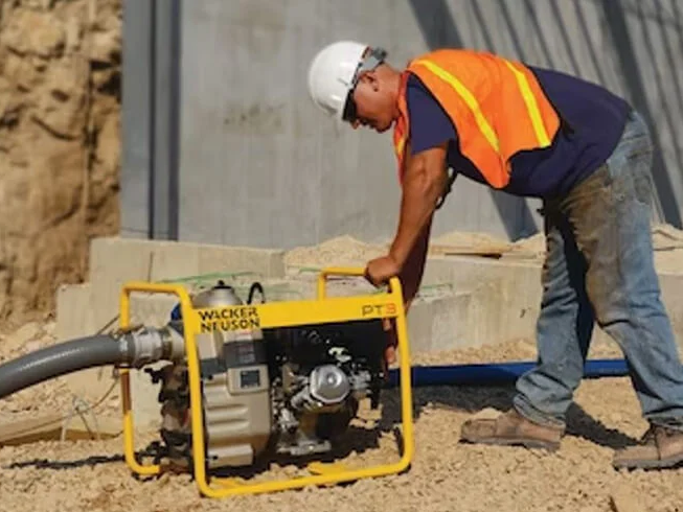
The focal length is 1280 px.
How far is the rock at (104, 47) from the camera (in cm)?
936.7
